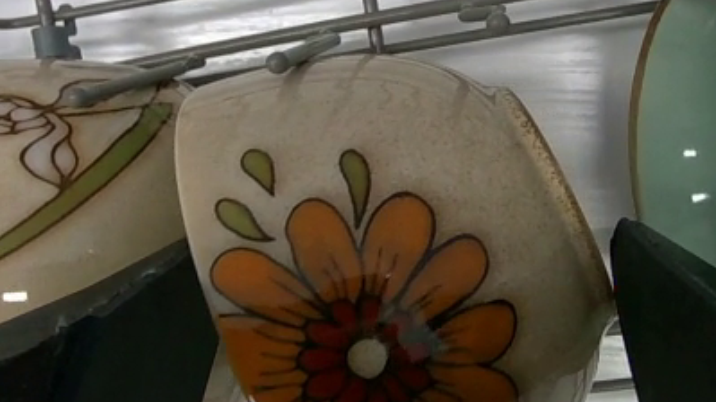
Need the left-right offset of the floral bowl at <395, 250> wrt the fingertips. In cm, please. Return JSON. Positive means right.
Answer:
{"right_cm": -0.3}
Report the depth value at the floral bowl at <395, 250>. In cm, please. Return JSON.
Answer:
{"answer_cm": 12.4}
